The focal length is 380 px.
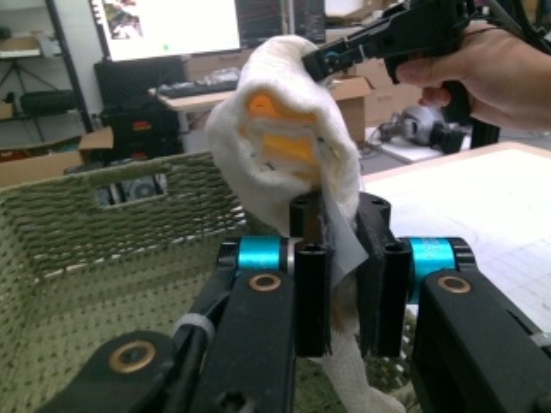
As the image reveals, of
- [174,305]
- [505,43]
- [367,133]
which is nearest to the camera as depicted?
[505,43]

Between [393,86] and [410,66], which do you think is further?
[393,86]

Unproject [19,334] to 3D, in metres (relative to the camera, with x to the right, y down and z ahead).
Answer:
(-0.237, 0.119, 0.361)

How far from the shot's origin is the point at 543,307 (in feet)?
1.102

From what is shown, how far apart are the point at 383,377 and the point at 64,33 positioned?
10.245 feet

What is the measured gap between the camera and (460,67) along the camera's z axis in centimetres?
28.0

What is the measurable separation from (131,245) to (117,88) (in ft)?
8.891

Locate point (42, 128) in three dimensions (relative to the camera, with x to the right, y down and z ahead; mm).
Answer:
(-1758, -593, 2932)

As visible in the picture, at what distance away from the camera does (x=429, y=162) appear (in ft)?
2.482

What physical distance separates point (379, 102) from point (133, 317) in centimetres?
310.4

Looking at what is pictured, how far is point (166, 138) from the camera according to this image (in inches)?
111.17

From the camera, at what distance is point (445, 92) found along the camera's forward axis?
0.316m

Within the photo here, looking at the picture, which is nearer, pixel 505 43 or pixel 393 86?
pixel 505 43

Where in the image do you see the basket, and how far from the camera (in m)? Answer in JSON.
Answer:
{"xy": [64, 250], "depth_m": 0.446}

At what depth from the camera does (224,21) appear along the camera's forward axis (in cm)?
172.8

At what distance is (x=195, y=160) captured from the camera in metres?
0.463

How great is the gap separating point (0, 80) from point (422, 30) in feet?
10.679

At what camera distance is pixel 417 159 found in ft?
8.048
